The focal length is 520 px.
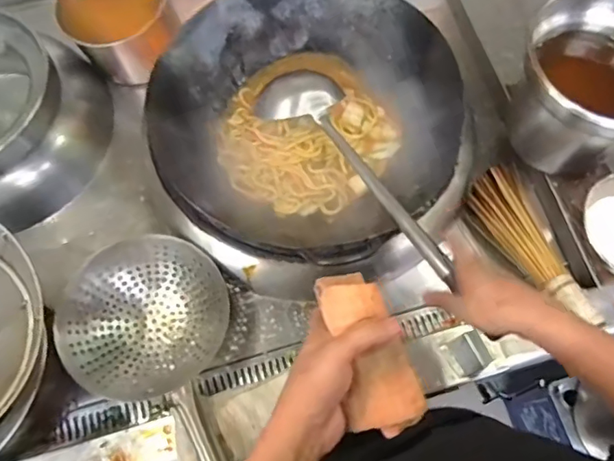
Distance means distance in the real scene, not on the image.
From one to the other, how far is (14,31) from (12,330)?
1.591 feet

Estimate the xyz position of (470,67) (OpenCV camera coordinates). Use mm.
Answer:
(308, -305, 944)

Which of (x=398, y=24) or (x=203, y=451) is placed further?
(x=398, y=24)

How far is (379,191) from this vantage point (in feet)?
2.112

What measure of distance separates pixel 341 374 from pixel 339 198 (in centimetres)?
35.0

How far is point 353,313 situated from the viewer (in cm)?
44.0

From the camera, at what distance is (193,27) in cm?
75.7

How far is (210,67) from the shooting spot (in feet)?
2.587

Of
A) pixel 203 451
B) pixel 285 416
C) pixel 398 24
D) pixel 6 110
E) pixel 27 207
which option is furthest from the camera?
pixel 6 110

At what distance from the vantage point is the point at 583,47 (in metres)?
0.761

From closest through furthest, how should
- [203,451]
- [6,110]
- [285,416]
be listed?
[285,416]
[203,451]
[6,110]

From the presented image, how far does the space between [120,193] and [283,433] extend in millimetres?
648

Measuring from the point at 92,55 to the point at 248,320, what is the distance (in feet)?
1.748

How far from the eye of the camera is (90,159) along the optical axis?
969 millimetres

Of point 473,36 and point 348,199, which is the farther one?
point 473,36

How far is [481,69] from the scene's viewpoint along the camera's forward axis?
0.923 m

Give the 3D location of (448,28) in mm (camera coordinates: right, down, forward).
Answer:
(280, -398, 995)

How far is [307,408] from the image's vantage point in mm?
409

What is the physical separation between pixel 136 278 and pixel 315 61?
43.5 centimetres

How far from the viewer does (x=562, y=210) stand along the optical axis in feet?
2.609

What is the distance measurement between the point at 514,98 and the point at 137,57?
658 mm

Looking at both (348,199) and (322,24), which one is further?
(322,24)

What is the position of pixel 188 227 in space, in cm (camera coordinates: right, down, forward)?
(-17.6, -0.4, 80.3)
